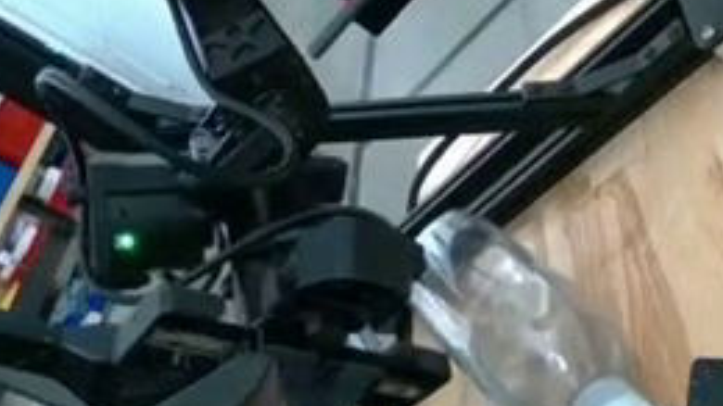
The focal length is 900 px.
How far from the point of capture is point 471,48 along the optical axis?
3.09 m

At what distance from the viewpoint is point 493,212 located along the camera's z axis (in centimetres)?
65.2

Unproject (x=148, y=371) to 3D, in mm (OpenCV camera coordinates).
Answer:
(-106, 84, 452)

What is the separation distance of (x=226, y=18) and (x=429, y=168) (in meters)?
0.34

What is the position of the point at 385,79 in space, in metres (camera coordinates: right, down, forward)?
(0.099, -0.495, 3.670)

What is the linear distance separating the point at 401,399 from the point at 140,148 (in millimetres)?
231

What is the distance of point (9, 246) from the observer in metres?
3.55

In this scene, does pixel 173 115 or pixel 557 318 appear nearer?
pixel 557 318

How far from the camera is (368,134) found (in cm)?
61.0

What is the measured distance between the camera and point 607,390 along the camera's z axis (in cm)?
41.2

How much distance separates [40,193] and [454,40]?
1757 mm

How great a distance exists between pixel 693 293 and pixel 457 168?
0.30 metres

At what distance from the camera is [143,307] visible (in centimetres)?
42.8

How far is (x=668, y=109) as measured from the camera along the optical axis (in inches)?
22.16

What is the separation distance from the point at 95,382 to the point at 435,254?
0.702 feet

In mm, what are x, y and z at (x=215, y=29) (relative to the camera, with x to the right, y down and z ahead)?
(-74, -89, 471)

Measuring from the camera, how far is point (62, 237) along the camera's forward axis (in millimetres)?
3673

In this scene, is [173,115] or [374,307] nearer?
[374,307]

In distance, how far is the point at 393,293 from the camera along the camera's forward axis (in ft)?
1.50

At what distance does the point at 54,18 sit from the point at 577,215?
12.660 feet
